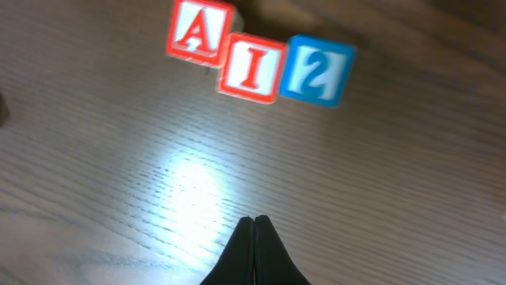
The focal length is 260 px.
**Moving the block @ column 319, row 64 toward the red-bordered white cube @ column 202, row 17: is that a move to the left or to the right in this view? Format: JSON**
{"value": "left"}

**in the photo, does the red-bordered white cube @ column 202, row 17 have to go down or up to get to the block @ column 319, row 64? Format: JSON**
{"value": "down"}

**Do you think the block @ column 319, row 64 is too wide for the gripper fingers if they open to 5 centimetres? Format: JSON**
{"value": false}

